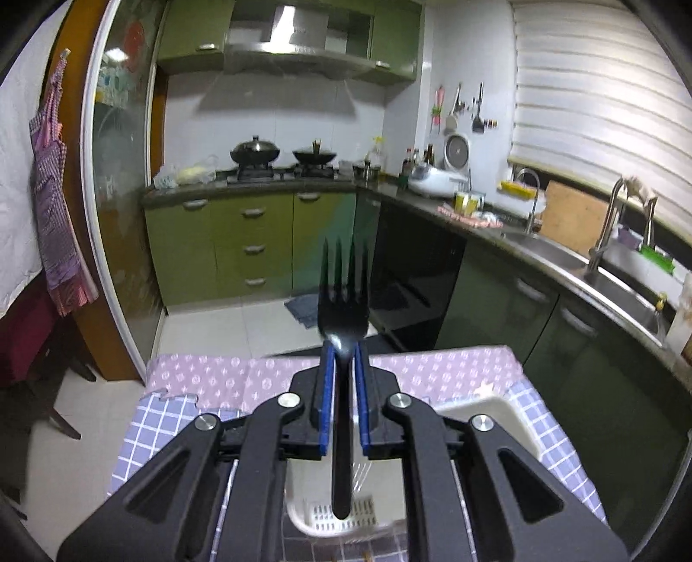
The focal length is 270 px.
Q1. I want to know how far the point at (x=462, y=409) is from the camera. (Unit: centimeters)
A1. about 14.2 cm

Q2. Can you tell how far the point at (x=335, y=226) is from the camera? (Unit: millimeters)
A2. about 1642 mm

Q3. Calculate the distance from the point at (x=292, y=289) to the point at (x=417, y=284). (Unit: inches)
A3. about 35.1 in

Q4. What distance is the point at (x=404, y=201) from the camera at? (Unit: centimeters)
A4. about 116.8 cm

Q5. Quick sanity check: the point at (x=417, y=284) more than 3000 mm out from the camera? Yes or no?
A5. no

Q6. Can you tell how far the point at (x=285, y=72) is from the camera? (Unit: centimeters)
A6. about 140.3 cm

